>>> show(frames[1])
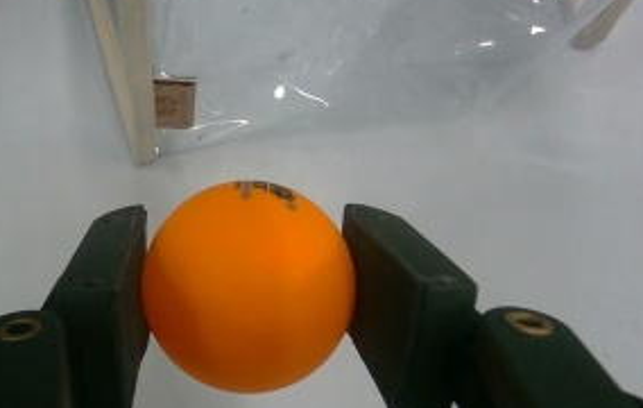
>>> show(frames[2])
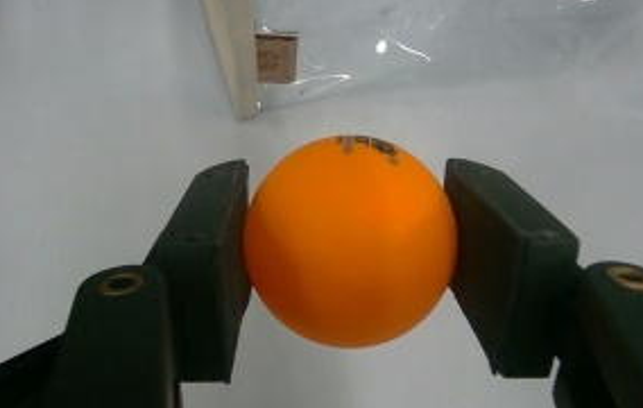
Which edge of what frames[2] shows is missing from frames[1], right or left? left
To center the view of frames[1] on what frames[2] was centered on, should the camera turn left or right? left
